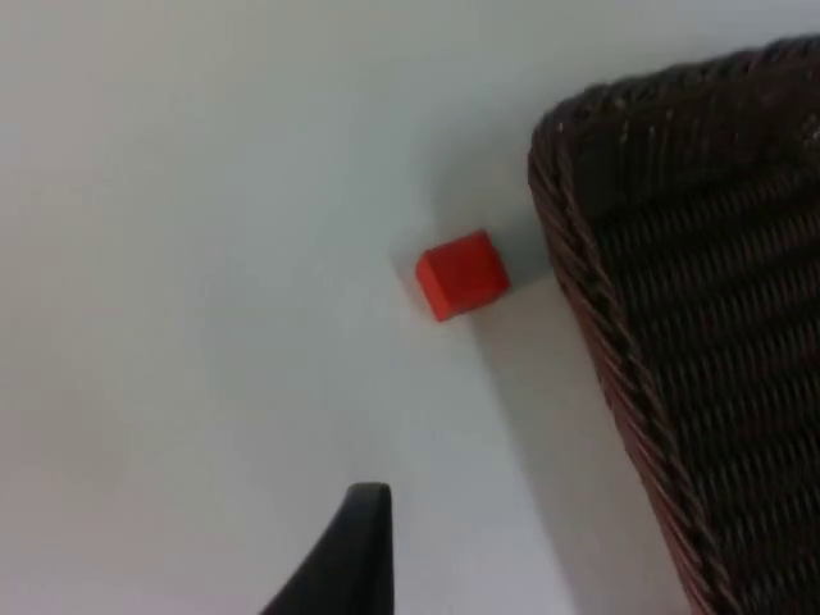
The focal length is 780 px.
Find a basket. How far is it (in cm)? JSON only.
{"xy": [692, 322], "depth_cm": 34.9}
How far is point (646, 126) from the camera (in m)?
0.334
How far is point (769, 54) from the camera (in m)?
0.330
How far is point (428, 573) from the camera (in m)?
0.320
